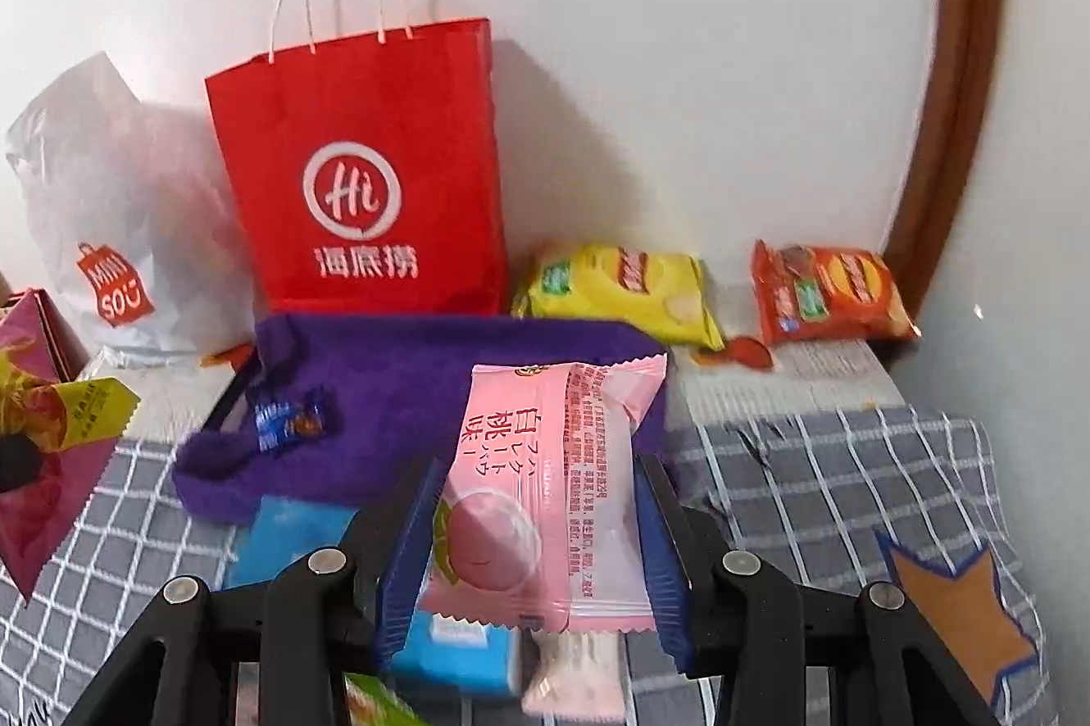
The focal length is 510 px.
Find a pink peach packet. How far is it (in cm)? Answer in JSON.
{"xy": [535, 524], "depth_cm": 10.3}
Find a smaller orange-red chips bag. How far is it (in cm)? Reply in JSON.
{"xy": [813, 292], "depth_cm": 44.7}
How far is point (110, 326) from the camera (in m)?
0.391
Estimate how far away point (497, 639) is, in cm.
19.8
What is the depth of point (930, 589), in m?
0.231
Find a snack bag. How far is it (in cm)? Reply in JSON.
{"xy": [654, 292], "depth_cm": 45.1}
